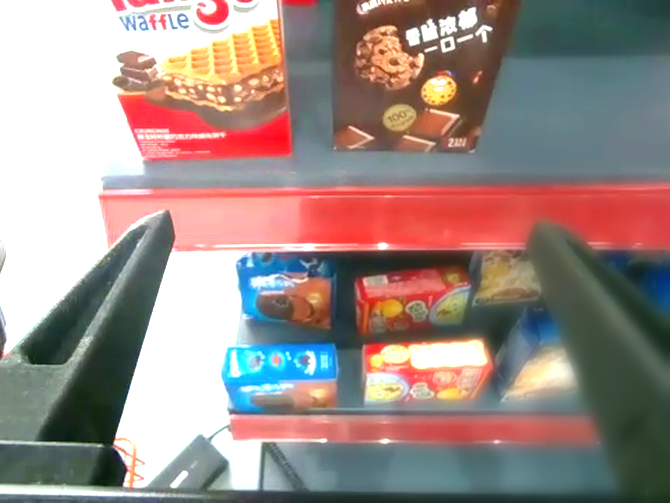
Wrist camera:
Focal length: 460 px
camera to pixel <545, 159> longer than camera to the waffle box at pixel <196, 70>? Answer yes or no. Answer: yes
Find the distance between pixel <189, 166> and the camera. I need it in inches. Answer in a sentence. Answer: It's 11.8in away.
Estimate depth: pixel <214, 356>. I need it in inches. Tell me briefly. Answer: Maybe 50.5in.
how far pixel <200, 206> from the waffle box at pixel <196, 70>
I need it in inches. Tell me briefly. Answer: Best guess: 3.3in.
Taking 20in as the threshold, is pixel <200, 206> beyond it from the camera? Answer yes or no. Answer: no
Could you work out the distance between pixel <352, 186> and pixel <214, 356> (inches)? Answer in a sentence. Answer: They're about 43.7in apart.
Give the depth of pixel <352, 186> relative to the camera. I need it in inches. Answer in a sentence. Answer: I'd say 11.4in.
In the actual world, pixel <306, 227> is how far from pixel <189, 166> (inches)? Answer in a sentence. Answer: My estimate is 3.5in.
